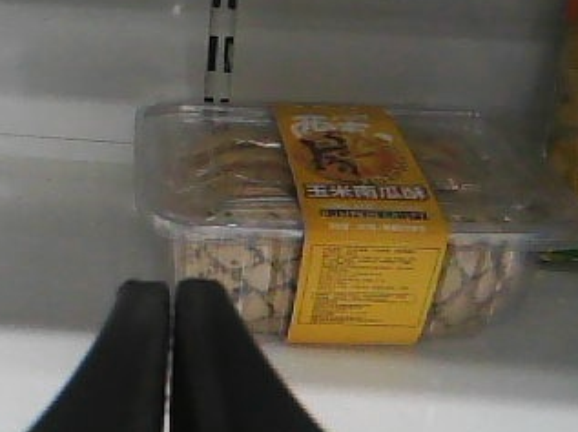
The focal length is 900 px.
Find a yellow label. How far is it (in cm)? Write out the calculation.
Pixel: (358, 223)
Endpoints: (305, 226), (445, 217)
Size in pixels = sqrt((445 - 305)^2 + (226 - 217)^2) = 140 px
Real size ≈ 7.3 cm
Depth = focal length * real size / size in pixels = 900 * 7.3 / 140 = 46.9 cm
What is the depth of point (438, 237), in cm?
45.3
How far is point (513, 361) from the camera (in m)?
0.502
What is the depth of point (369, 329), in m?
0.491
